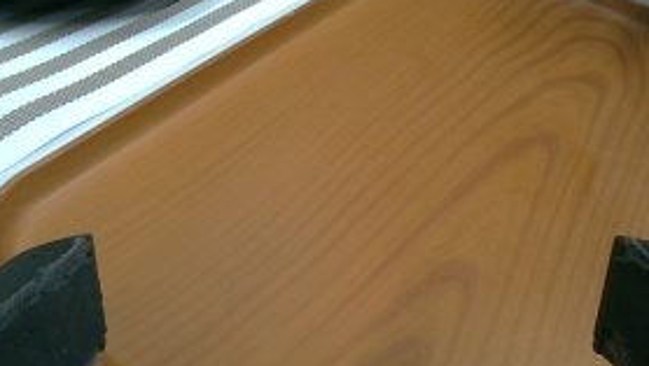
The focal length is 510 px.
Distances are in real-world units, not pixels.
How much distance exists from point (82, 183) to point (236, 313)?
0.080 m

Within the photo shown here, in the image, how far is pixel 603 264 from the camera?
19.8cm

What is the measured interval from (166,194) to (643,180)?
0.211 m

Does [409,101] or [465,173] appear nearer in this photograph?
[465,173]

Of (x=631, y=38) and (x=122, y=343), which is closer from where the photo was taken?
(x=122, y=343)

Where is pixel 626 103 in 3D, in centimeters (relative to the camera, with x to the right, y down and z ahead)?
(16.0, -4.2, 27.8)

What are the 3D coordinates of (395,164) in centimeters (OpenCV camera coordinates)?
(3.0, -0.8, 21.9)

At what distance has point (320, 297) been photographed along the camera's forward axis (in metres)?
0.169

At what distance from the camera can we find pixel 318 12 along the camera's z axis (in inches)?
11.34

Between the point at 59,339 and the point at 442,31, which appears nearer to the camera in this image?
the point at 59,339

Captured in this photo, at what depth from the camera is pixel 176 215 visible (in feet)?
0.602

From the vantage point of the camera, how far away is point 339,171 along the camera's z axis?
212 millimetres

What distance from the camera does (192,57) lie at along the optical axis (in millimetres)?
258

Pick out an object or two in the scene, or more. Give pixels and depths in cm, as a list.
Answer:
- tray [416, 229]: 19.6 cm

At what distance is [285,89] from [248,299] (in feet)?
0.376

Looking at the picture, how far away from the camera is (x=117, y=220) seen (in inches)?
7.00

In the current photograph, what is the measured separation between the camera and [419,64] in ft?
0.901

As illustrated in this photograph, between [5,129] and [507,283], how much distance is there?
20.9 centimetres
